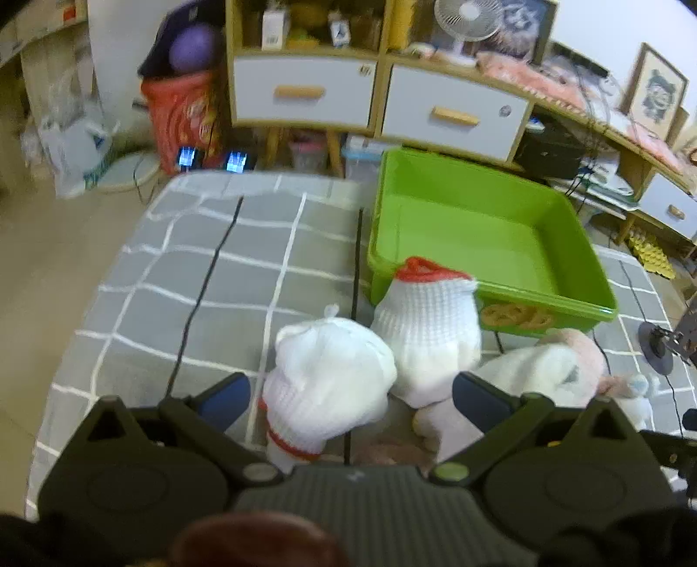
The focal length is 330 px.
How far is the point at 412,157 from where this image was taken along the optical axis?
363mm

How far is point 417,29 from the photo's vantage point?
2.251ft

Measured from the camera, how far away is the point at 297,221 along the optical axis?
1.151 feet

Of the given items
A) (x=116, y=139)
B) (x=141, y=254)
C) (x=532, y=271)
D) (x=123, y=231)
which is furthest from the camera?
(x=116, y=139)

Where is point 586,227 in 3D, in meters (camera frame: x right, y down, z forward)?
(0.899, -0.281, 1.007)

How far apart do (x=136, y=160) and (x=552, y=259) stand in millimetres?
1337

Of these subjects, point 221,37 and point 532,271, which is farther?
point 221,37

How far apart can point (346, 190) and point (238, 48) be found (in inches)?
23.92

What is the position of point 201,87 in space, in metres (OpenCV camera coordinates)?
(-0.451, -0.621, 0.722)

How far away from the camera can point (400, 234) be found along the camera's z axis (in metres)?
0.36

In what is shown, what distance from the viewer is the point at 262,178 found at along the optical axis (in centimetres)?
40.3

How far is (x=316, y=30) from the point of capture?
63.4 cm

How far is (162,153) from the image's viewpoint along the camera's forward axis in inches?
32.92

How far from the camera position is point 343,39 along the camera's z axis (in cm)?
62.1

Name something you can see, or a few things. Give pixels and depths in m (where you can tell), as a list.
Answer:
- rolled white knit glove (330, 384)
- green plastic bin (500, 287): 0.243 m
- red cuff (430, 271)

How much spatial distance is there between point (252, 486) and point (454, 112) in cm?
86.7

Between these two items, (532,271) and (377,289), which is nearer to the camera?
(377,289)

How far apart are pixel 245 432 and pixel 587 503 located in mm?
220
